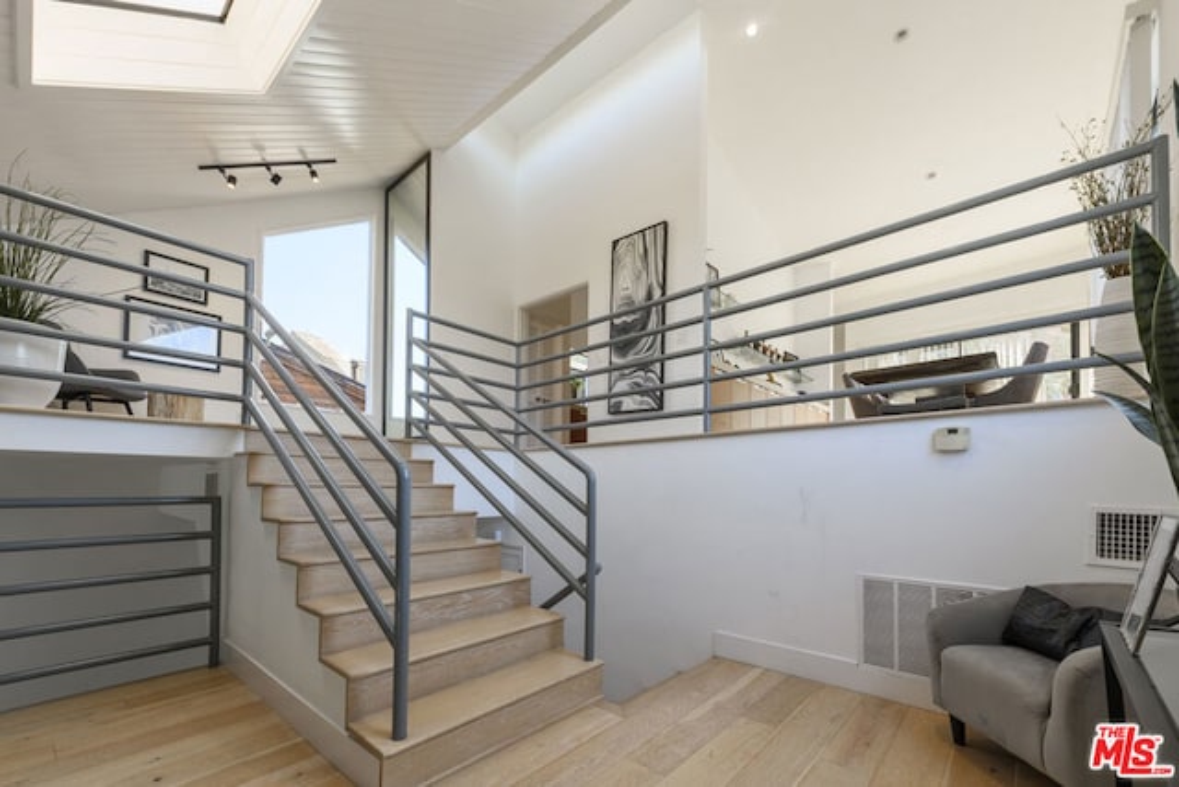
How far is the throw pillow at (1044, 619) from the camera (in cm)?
174.5
